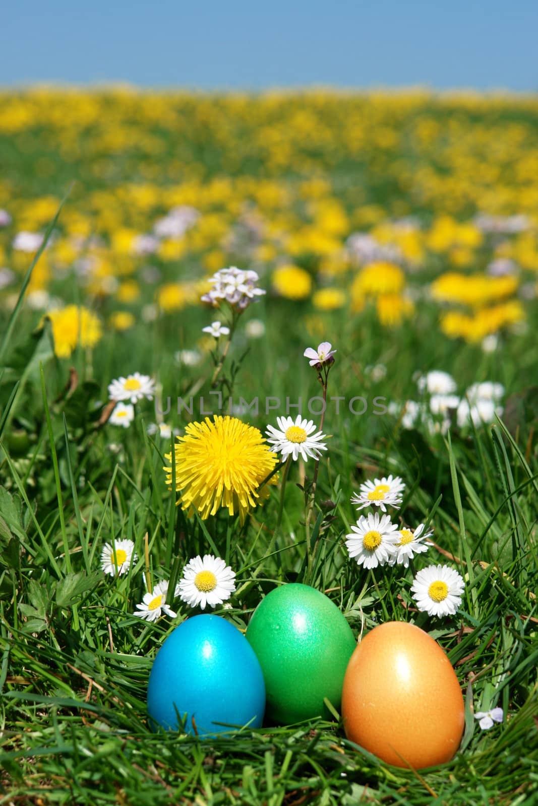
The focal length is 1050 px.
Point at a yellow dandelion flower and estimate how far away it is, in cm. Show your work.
Position in the image: (220, 466)
Endpoints: (169, 488), (267, 444)
Span in pixels = √((267 - 169)² + (488 - 444)²) = 107 px
Actual span ≈ 4.4 cm
Distance = focal length × actual span / span in pixels = 1050 × 4.4 / 107 = 43.2 cm
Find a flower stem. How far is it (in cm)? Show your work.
Position in the image: (316, 465)
Endpoints: (306, 550), (326, 370)
Span in pixels = √((326 - 306)² + (550 - 370)²) = 181 px
Actual span ≈ 7.5 cm
Distance = focal length × actual span / span in pixels = 1050 × 7.5 / 181 = 43.5 cm
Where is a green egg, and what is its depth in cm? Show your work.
Position in the image: (301, 652)
Endpoints: (294, 583), (304, 718)
Span in pixels = √((304 - 294)² + (718 - 583)²) = 135 px
Actual span ≈ 5.3 cm
Distance = focal length × actual span / span in pixels = 1050 × 5.3 / 135 = 41.2 cm
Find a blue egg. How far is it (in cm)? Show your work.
Position in the image: (205, 679)
Endpoints: (178, 626), (233, 728)
Span in pixels = √((233 - 178)² + (728 - 626)²) = 116 px
Actual span ≈ 4.4 cm
Distance = focal length × actual span / span in pixels = 1050 × 4.4 / 116 = 39.8 cm
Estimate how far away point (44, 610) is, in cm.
42.5
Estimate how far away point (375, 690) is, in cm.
39.3
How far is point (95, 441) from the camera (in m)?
0.559
